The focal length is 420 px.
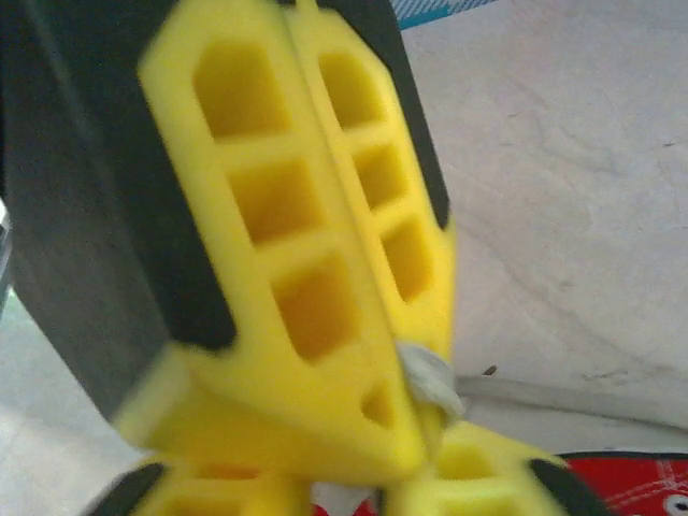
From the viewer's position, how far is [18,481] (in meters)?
0.235

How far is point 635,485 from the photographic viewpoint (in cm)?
15.7

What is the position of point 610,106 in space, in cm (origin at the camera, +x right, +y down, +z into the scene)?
(22.6, -12.8, 34.9)

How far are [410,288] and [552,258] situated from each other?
9.27 inches

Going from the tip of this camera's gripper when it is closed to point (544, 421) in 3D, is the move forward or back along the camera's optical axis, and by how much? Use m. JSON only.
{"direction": "forward", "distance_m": 0.113}

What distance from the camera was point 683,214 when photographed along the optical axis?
0.881 ft

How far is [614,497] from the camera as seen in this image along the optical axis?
15.6 cm

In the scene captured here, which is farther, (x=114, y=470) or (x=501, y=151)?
(x=501, y=151)

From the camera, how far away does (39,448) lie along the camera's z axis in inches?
9.63

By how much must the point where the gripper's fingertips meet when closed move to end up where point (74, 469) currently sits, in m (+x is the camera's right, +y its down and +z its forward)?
(-0.149, 0.082, 0.140)

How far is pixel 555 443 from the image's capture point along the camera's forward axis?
0.653 feet

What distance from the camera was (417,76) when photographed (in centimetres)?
43.5

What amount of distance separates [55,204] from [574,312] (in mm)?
258

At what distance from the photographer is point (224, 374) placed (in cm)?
3.9

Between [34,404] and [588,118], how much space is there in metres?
0.457

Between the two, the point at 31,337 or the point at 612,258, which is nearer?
the point at 612,258

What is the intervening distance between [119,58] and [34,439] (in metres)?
0.296

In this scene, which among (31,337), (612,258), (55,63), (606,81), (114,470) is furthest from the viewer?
(606,81)

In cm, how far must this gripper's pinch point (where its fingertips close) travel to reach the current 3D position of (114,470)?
20.1

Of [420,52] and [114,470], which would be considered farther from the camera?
[420,52]

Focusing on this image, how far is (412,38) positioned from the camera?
1.620 ft

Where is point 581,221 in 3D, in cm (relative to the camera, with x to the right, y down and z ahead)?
(16.1, -2.5, 28.0)

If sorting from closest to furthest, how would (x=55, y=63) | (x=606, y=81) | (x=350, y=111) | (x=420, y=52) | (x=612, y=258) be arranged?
(x=55, y=63) → (x=350, y=111) → (x=612, y=258) → (x=606, y=81) → (x=420, y=52)

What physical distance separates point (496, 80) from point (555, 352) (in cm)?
28.8

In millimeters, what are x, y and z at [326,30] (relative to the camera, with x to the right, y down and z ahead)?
(-2, -31, 57)

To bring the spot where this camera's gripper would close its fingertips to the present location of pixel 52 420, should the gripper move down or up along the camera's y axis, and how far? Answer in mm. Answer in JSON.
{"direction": "down", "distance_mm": 63}
